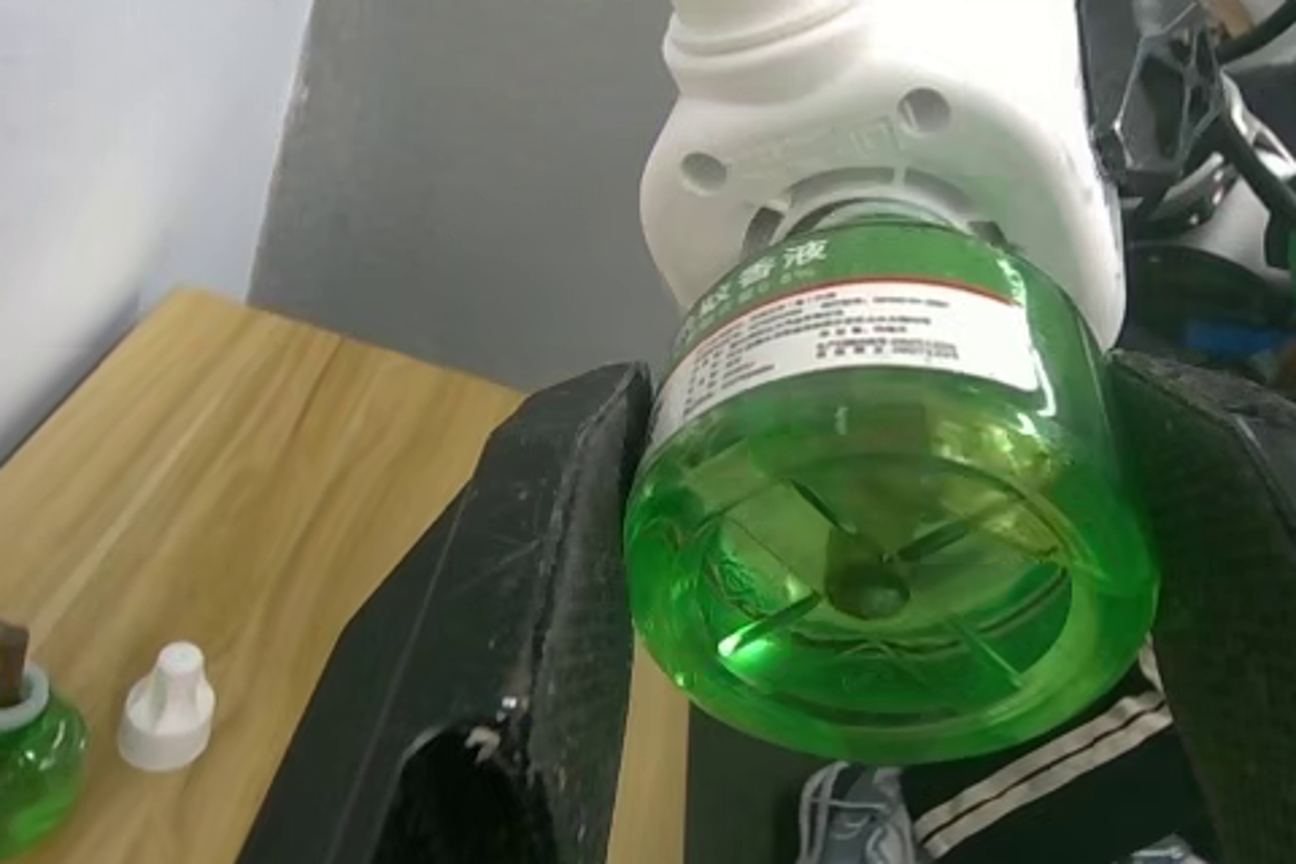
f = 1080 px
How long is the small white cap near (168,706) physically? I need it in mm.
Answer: 45 millimeters
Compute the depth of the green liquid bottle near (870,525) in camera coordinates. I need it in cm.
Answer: 8.5 centimeters
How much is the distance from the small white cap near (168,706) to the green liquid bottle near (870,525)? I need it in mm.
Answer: 346 millimeters
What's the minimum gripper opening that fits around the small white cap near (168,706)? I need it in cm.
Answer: 2.6 centimeters
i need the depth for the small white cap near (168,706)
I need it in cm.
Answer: 34.0 centimeters
